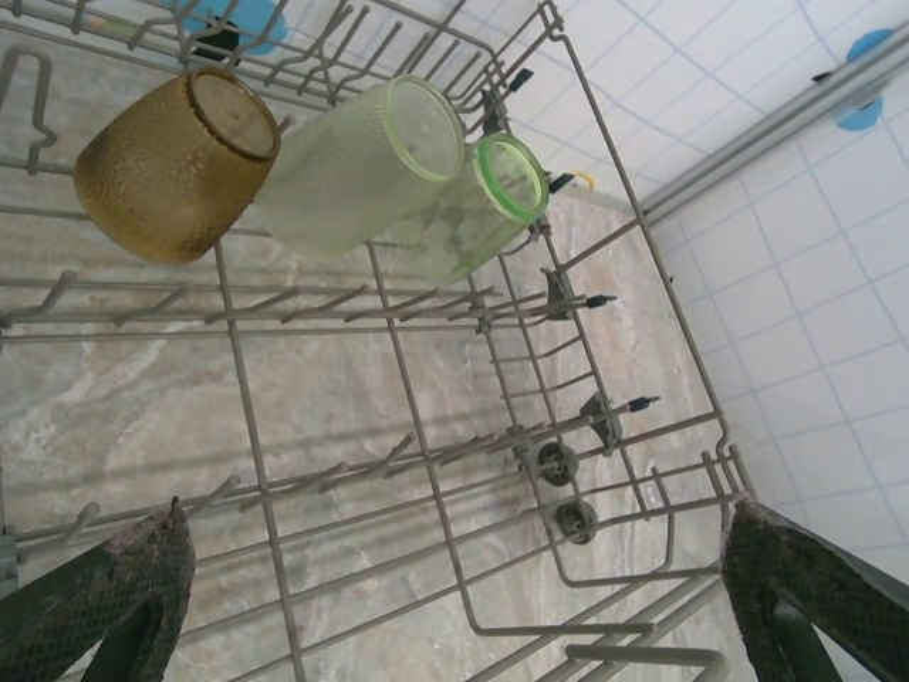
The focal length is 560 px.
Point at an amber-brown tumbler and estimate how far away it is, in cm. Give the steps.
Location: (165, 178)
Endpoints: (109, 236), (252, 93)
Size in the image = √((252 - 109)² + (236 - 93)²) = 202 px
Physical size ≈ 9.8 cm
Depth = focal length × physical size / size in the image = 560 × 9.8 / 202 = 27.2 cm
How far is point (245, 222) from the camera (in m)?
0.38
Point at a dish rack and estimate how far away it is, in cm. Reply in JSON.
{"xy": [100, 306], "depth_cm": 30.7}
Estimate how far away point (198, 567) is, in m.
0.29
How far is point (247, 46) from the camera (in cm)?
43.5
